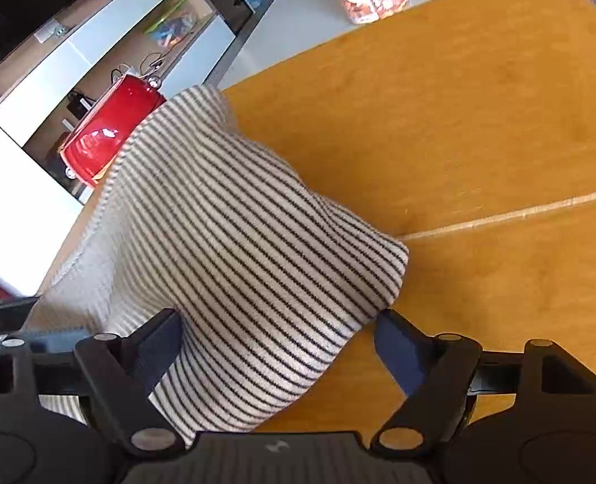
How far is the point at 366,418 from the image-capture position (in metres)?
0.15

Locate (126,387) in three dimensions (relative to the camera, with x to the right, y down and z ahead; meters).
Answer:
(-0.031, 0.027, 0.069)

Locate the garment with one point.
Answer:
[228,246]

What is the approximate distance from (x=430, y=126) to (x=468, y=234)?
8.3 centimetres

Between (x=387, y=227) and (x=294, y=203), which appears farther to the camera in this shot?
(x=387, y=227)

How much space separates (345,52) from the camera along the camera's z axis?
346 mm

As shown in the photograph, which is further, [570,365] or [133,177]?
[133,177]

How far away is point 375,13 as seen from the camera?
0.61 metres

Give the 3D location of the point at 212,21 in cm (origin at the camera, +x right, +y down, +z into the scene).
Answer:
(-54.8, -142.8, 242.4)

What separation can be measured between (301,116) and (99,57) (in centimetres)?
190.6

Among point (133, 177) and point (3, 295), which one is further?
point (3, 295)

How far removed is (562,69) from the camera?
0.629ft

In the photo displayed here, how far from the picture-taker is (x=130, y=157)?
0.17 metres

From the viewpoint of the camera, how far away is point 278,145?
0.31 m

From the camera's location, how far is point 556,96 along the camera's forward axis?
0.607ft

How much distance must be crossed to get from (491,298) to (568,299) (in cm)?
3.1

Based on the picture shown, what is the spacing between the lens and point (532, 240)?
0.502 ft

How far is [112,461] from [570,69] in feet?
0.86
